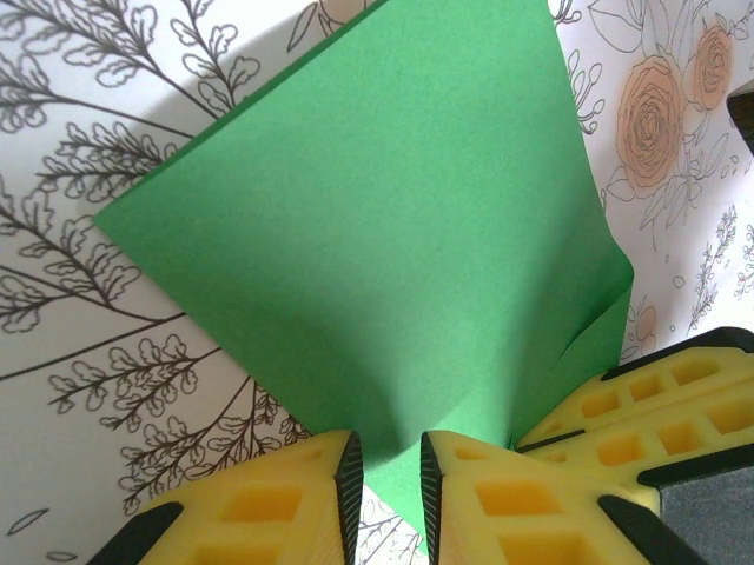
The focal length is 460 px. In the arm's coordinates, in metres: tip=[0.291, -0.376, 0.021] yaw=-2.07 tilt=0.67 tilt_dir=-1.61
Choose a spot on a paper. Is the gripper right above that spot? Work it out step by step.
Paper: at (389, 224)
Going straight down, the gripper lands at: (380, 444)
Error right in the picture ≈ 0.001 m
Error up in the picture ≈ 0.046 m
Picture right, in the arm's axes = (cos(yaw), sin(yaw)) = (cos(-2.07), sin(-2.07)) = (-0.479, -0.878)
Picture up, in the arm's axes = (-sin(yaw), cos(yaw)) = (0.878, -0.479)
Move = error right · picture right + error up · picture up = 0.001 · (-0.479, -0.878) + 0.046 · (0.878, -0.479) = (0.040, -0.023) m
New position = tip + move = (0.291, -0.376) + (0.040, -0.023) = (0.331, -0.399) m
Distance to move = √(0.040² + (-0.023)²) = 0.046 m
Lined up (within 0.02 m)? 0.046 ≥ 0.02, so no
